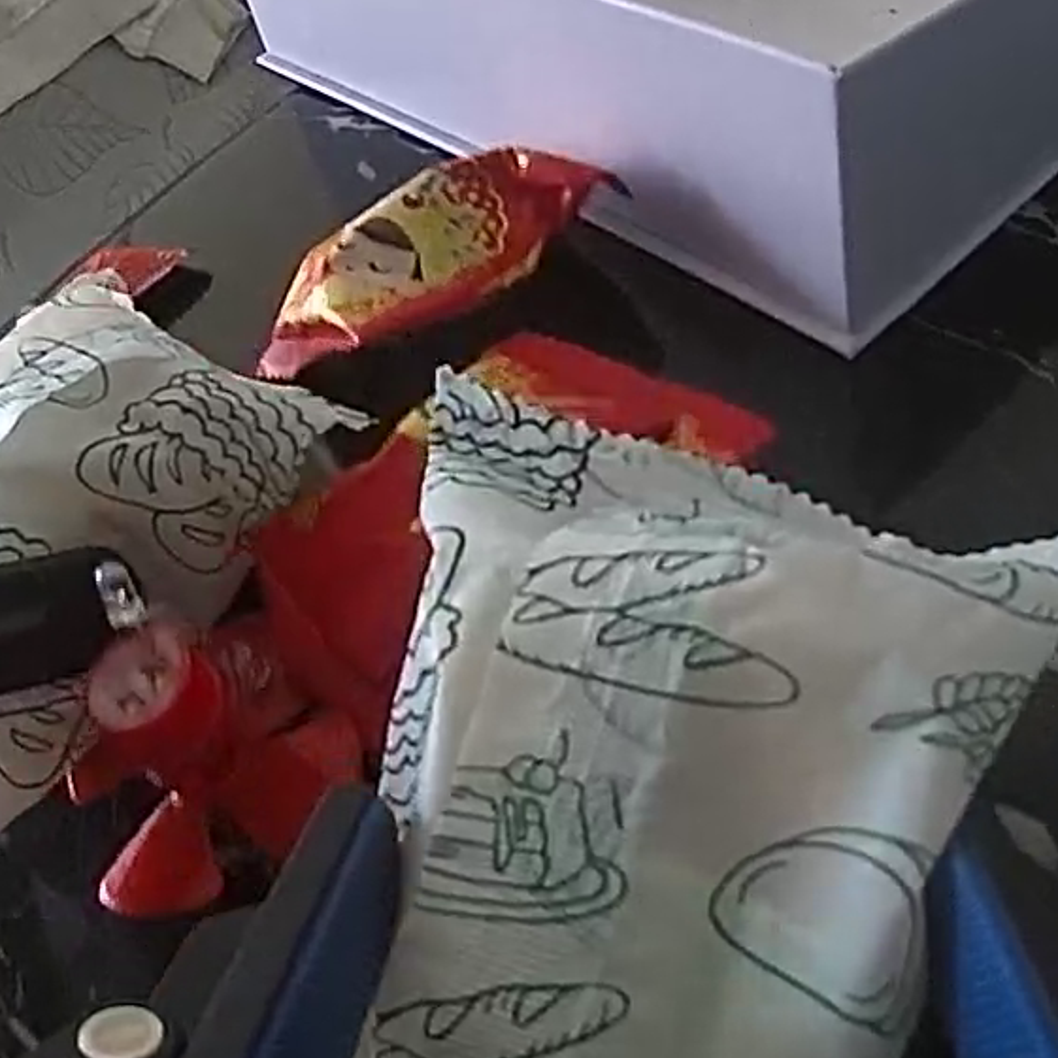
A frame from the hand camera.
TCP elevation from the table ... 3 centimetres
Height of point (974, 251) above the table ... 0 centimetres
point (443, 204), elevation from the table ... 3 centimetres
